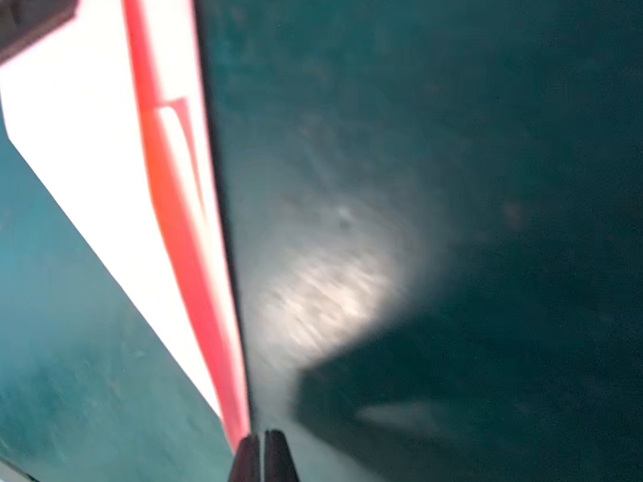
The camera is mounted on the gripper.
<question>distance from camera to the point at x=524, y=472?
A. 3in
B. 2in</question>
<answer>A. 3in</answer>
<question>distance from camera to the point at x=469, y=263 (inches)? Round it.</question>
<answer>3in</answer>
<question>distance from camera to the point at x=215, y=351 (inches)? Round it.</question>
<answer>4in</answer>
